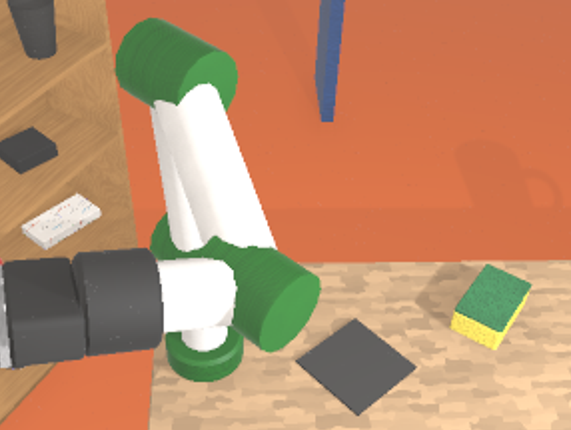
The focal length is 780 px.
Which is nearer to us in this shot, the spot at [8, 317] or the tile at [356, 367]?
The spot at [8, 317].
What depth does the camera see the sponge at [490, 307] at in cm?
86.6 cm.
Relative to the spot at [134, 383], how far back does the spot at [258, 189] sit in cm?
50.1 cm.
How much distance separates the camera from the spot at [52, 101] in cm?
165.9 cm.
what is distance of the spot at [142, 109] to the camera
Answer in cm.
242.1 cm.
